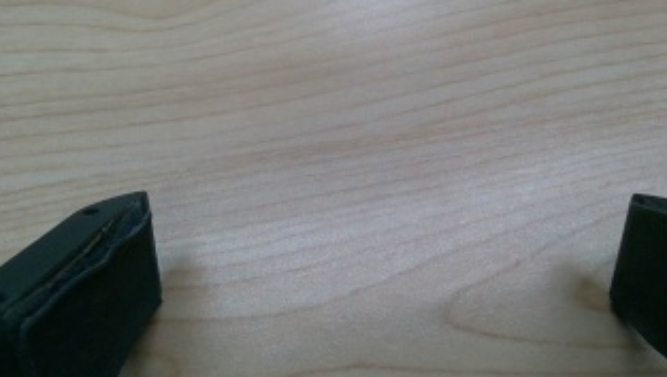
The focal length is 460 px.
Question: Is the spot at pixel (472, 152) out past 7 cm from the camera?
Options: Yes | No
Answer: Yes

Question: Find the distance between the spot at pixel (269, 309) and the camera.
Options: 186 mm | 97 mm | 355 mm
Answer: 97 mm

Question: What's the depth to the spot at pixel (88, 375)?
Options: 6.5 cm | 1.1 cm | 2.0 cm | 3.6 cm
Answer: 6.5 cm

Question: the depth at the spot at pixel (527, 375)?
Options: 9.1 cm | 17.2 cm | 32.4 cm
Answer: 9.1 cm

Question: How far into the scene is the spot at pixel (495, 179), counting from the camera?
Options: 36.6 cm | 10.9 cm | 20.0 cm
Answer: 10.9 cm

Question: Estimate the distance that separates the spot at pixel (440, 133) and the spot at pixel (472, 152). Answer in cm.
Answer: 0.9 cm

